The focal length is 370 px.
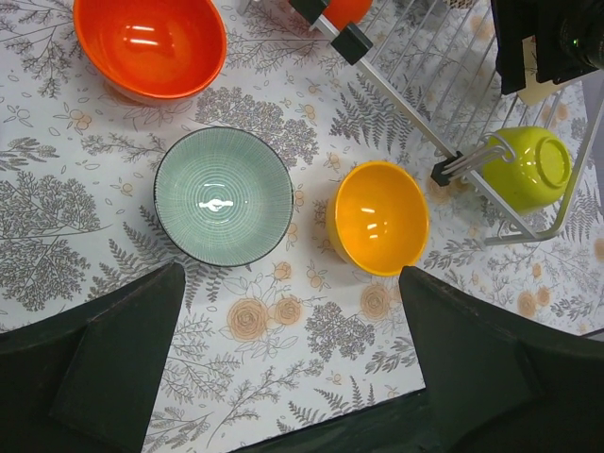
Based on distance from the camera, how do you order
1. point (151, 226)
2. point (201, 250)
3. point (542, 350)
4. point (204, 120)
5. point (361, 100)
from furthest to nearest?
1. point (361, 100)
2. point (204, 120)
3. point (151, 226)
4. point (201, 250)
5. point (542, 350)

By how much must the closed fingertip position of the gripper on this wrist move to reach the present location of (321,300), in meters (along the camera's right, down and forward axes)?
(0.029, 0.055, 0.232)

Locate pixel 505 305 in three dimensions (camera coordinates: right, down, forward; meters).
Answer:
(0.285, 0.102, 0.497)

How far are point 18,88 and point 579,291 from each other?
2.462 ft

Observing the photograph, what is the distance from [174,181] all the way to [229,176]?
0.169ft

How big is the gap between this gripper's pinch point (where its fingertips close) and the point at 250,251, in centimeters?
16.1

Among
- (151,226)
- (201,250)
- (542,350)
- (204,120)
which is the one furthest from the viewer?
(204,120)

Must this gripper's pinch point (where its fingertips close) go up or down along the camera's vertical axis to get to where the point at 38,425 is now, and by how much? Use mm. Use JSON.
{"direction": "down", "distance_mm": 18}

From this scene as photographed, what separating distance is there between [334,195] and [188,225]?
0.13m

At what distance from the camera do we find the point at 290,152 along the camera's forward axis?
0.39 m

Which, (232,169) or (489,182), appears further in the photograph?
(489,182)

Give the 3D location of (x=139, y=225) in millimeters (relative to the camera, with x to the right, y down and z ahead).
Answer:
(-133, -4, 317)

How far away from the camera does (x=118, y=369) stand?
9.6 centimetres

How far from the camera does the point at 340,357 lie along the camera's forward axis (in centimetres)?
38.4

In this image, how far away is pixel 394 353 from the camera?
16.27 inches

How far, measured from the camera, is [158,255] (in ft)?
1.05

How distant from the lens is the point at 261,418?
34.4cm

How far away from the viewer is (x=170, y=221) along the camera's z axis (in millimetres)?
286

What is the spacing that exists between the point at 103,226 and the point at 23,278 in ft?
0.22

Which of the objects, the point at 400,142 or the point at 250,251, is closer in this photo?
the point at 250,251

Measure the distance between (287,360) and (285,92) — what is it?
0.896 ft

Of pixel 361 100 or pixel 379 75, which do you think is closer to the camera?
pixel 379 75

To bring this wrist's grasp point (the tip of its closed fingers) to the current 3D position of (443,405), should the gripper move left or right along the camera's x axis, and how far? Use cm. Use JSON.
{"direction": "right", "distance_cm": 4.5}

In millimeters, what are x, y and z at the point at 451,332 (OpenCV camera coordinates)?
(44, 29, 102)

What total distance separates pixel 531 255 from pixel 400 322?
0.26 metres

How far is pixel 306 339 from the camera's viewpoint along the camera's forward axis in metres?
0.37

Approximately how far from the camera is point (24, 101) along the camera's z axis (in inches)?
11.44
